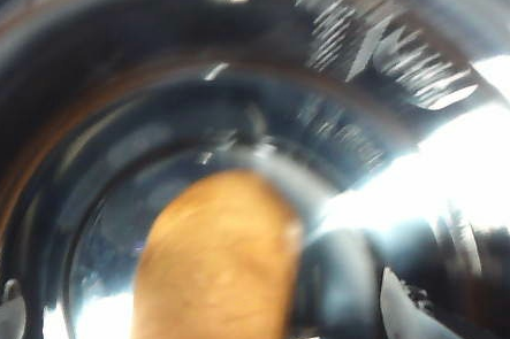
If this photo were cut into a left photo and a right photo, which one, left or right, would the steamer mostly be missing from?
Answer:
Left.
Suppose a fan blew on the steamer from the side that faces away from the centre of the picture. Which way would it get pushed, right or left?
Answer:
Left.
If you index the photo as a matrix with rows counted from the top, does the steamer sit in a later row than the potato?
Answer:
No.
